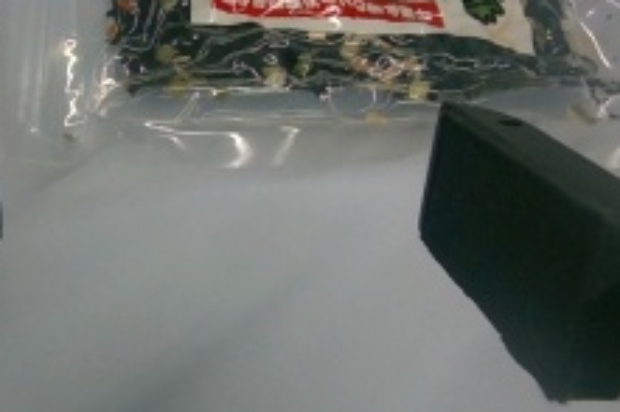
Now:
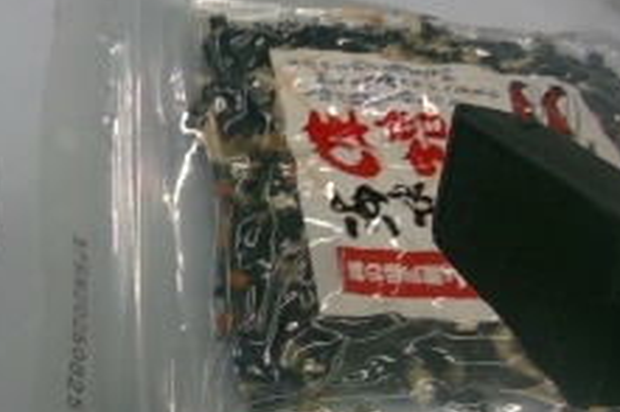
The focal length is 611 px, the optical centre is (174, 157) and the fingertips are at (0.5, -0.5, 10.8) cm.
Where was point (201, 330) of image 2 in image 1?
[92, 35]
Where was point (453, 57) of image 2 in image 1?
out of view
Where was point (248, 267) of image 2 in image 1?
out of view
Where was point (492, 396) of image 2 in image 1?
[332, 85]
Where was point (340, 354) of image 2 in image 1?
[205, 49]
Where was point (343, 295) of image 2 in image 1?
[212, 12]
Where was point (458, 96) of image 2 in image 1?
out of view
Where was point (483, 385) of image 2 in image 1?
[326, 77]
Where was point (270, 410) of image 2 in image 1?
[144, 87]
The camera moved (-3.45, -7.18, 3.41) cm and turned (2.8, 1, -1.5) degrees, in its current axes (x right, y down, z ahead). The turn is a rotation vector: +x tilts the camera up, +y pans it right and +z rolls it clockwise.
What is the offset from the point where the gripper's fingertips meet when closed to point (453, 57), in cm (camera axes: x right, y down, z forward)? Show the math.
Match in image 1: out of view, so can't triangulate
Depth ≈ 22.8 cm
Right of the camera = (x − centre x) × depth / focal length = (453 − 174) × 22.8 / 611 = 10.4 cm
Down from the camera = (y − centre y) × depth / focal length = (57 − 157) × 22.8 / 611 = -3.7 cm
Offset = (right, down, depth) − fingertips = (10.4, -3.7, 22.8) − (0.5, -0.5, 10.8) = (9.9, -3.2, 12.0) cm
If I closed now, would that point be between the fingertips? no
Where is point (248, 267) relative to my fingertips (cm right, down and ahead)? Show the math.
Match in image 1: out of view, so can't triangulate
Depth ≈ 16.4 cm
Right of the camera = (x − centre x) × depth / focal length = (248 − 174) × 16.4 / 611 = 2.0 cm
Down from the camera = (y − centre y) × depth / focal length = (267 − 157) × 16.4 / 611 = 3.0 cm
Offset = (right, down, depth) − fingertips = (2.0, 3.0, 16.4) − (0.5, -0.5, 10.8) = (1.5, 3.5, 5.6) cm
If I closed now, would that point be between the fingertips? no
